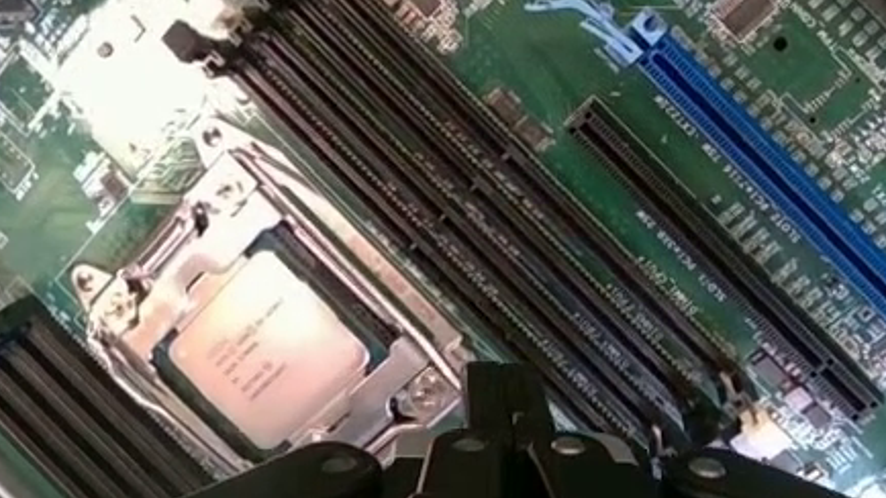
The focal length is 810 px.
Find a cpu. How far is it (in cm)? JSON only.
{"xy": [262, 352], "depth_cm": 20.0}
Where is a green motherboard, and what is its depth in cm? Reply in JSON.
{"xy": [29, 88], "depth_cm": 20.7}
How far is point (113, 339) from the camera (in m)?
0.21
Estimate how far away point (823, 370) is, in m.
0.17
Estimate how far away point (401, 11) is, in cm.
18.3
